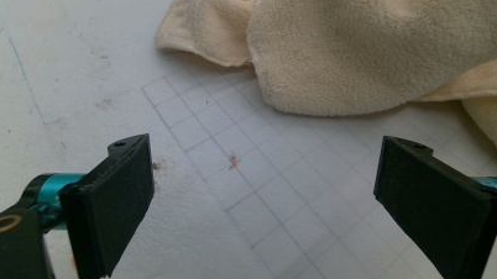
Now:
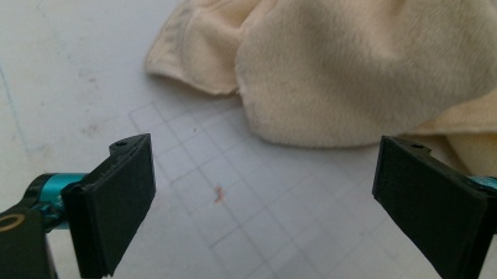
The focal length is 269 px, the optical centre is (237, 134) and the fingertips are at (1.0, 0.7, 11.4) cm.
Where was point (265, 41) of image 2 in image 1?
[277, 9]
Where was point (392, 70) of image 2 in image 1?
[409, 30]
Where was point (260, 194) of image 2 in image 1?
[274, 161]
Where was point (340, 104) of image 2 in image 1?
[354, 70]
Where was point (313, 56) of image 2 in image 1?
[326, 22]
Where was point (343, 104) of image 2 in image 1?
[357, 70]
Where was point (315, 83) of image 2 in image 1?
[328, 50]
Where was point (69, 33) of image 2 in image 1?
[80, 13]
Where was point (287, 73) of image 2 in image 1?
[299, 41]
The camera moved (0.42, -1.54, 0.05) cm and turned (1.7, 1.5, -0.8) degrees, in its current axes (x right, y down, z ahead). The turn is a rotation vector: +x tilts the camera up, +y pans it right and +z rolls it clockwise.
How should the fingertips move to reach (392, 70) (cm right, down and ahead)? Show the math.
Match in image 1: (409, 30)
Lens distortion: small
With the camera's turn undone = (409, 30) rotated by (-1.7, -1.5, 0.8) degrees = (399, 43)
Shift in y = 43 - 70 = -27 px
Pixels from centre = 43 - 134 = -91 px
Depth = (focal length × move down - pixels from centre × move ahead) / shift = (269 × (-1.54) - (-91) × 0.05) / (-27) = (-414.26 - (-4.55)) / (-27) = -409.71 / (-27) = 15.2 cm
Right of the camera = (x - centre x) × depth / focal length = (392 - 237) × 15.2 / 269 = 8.8 cm
Down from the camera = (y - centre y) × depth / focal length = (70 - 134) × 15.2 / 269 = -3.6 cm
Offset = (right, down, depth) - fingertips = (8.8, -3.6, 15.2) - (1.0, 0.7, 11.4) = (7.8, -4.3, 3.8) cm
Between the fingers? no
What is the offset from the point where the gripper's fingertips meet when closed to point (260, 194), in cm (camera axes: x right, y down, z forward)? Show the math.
Match in image 1: (274, 161)
Lens distortion: small
With the camera's turn undone = (274, 161) rotated by (-1.7, -1.5, 0.8) degrees = (267, 169)
Shift in y = 169 - 194 = -25 px
Pixels from centre = 169 - 134 = 35 px
Depth = (focal length × move down - pixels from centre × move ahead) / shift = (269 × (-1.54) - 35 × 0.05) / (-25) = (-414.26 - 1.75) / (-25) = -416.01 / (-25) = 16.6 cm
Right of the camera = (x - centre x) × depth / focal length = (260 - 237) × 16.6 / 269 = 1.4 cm
Down from the camera = (y - centre y) × depth / focal length = (194 - 134) × 16.6 / 269 = 3.7 cm
Offset = (right, down, depth) - fingertips = (1.4, 3.7, 16.6) - (1.0, 0.7, 11.4) = (0.4, 3.0, 5.2) cm
Between the fingers? no
